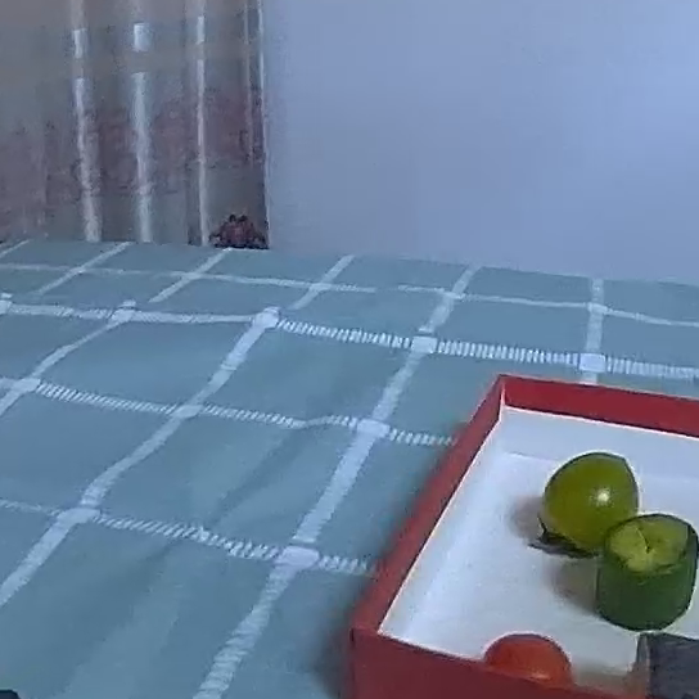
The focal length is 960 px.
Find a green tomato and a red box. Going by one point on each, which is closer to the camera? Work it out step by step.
Green tomato: at (587, 492), depth: about 31.3 cm
Red box: at (410, 689), depth: about 23.9 cm
Compare the depths: 23.9 < 31.3
Closer: red box
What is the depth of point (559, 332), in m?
0.528
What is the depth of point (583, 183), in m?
1.106
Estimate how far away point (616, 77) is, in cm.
103.2
